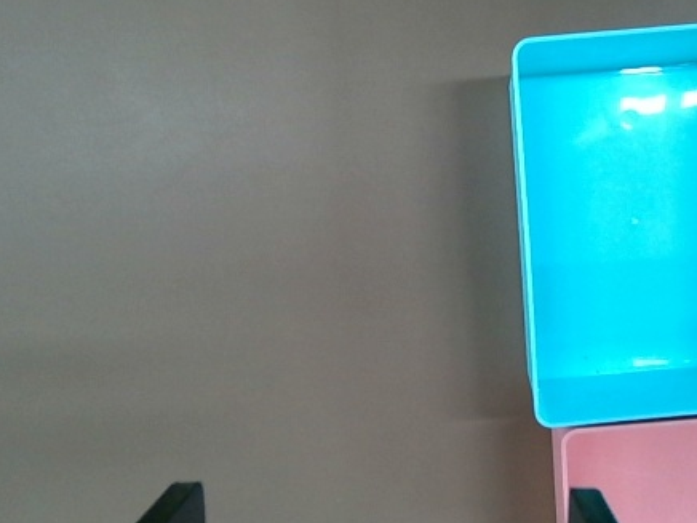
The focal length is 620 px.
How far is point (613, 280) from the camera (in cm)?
60.7
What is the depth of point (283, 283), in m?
0.611
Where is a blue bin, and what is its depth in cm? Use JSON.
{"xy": [664, 141], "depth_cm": 59.1}
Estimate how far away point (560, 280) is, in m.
0.608
